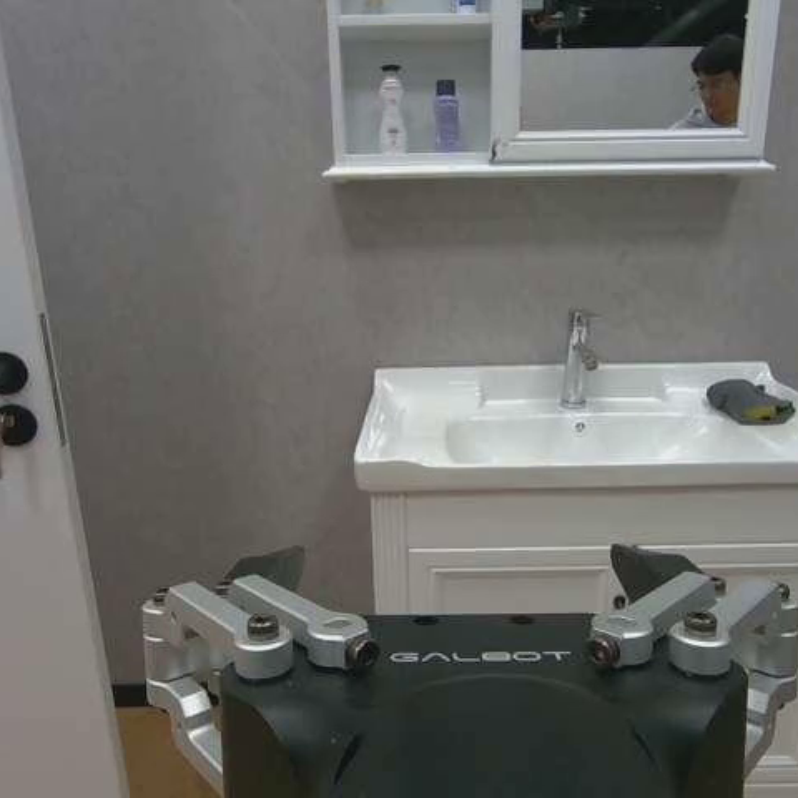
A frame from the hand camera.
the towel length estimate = 15.3 cm
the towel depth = 118.3 cm
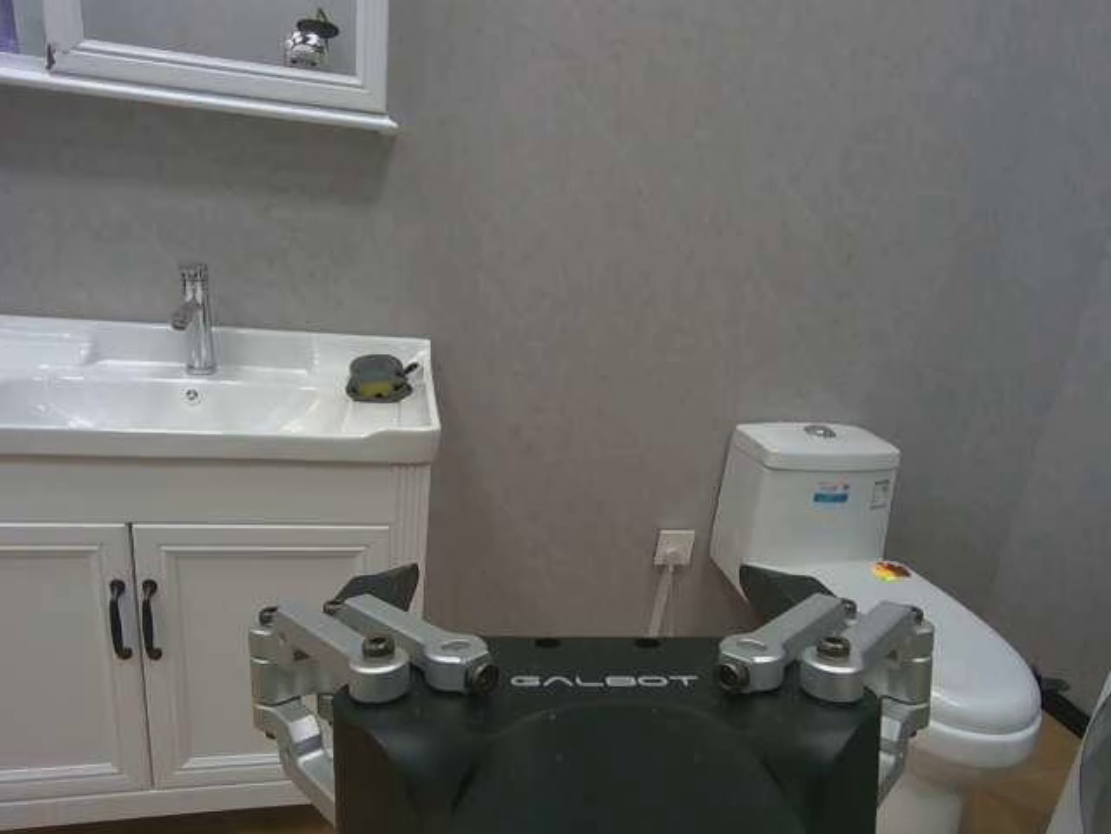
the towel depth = 113.6 cm
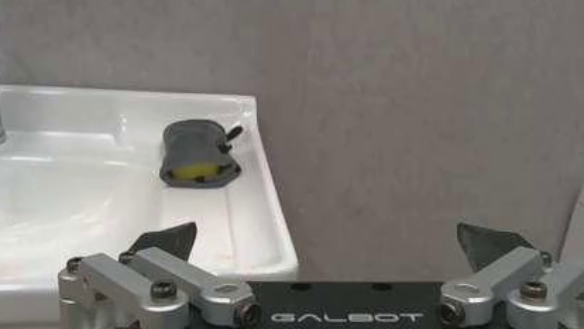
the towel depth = 74.2 cm
